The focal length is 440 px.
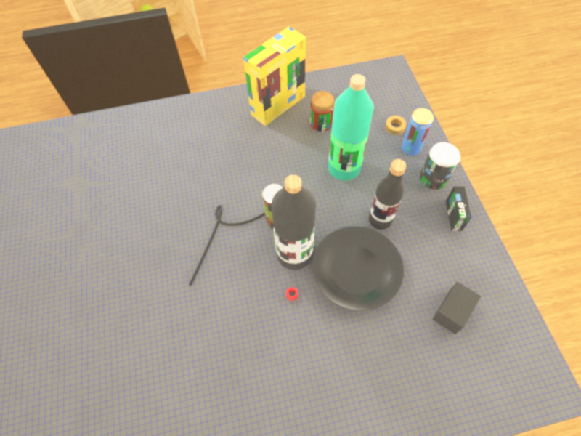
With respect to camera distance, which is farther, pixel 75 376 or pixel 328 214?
pixel 328 214

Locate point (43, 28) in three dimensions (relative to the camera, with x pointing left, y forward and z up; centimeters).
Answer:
(100.4, 176.7, 76.8)

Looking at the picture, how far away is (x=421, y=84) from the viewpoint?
2440 millimetres

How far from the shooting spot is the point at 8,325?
98.4cm

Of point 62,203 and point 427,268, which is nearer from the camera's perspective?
point 427,268

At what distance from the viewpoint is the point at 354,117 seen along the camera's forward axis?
951 mm

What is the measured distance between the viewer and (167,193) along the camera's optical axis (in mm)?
1148

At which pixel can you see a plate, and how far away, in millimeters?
[358, 268], 1032 millimeters

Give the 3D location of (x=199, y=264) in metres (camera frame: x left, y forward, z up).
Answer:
(0.218, 1.041, -0.112)

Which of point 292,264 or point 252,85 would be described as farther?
point 252,85

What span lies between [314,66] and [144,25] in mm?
1028

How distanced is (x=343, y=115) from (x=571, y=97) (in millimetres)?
2051

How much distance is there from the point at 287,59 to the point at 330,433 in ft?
2.898

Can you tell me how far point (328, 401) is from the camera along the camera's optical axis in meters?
0.896

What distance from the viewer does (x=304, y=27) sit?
2689 mm

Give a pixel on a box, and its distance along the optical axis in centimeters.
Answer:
(458, 208), 103.2 centimeters

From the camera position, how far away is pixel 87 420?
0.886 m

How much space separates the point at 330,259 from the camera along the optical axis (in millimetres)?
1042

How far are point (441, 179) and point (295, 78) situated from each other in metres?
0.482
